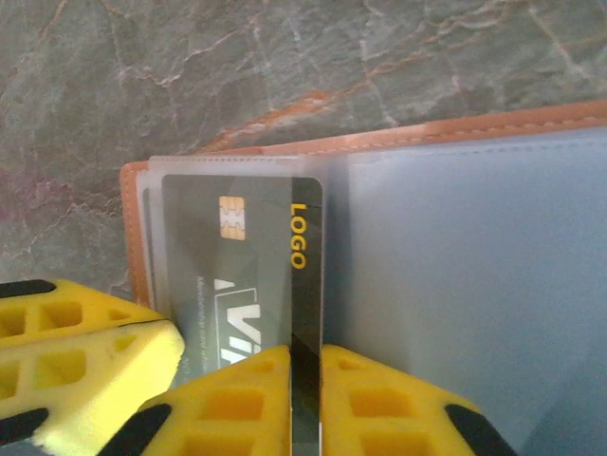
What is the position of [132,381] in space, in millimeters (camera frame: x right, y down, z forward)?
(-45, 40, 94)

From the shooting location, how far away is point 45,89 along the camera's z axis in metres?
0.165

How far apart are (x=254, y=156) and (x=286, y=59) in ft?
0.092

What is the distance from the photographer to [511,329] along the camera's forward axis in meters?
0.075

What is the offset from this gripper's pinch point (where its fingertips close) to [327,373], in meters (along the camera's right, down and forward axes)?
(0.004, -0.005, -0.018)

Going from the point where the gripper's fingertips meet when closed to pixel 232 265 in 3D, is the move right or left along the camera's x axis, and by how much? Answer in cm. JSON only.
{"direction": "left", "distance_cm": 2.0}

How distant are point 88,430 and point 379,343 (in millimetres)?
70

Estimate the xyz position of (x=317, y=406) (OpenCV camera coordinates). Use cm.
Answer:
(0.2, 4.4, 9.0)

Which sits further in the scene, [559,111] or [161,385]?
[161,385]

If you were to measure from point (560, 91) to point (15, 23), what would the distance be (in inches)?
8.86

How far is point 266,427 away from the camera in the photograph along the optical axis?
5.8 cm

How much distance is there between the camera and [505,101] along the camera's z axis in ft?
0.243

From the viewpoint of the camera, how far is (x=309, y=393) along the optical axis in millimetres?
91

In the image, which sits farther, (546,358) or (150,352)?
(150,352)

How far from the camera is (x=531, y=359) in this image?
0.241ft

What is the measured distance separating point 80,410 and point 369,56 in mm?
104

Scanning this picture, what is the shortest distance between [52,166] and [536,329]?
0.192 meters

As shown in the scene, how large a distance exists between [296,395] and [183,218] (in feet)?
0.190

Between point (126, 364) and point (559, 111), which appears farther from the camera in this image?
point (126, 364)

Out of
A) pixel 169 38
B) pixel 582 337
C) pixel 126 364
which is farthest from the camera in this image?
pixel 169 38

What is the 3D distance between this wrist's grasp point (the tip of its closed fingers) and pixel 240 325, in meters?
0.022

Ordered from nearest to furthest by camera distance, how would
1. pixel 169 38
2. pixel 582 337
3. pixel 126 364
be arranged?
pixel 582 337 → pixel 126 364 → pixel 169 38

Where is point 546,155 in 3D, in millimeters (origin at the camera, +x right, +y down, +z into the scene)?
(45, -13, 69)

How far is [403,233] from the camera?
8.4 cm

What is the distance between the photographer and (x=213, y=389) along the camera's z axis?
0.229 ft

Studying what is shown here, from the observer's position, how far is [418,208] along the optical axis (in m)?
0.082

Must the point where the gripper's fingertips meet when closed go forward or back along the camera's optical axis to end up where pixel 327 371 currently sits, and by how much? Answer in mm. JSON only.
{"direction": "back", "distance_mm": 17}
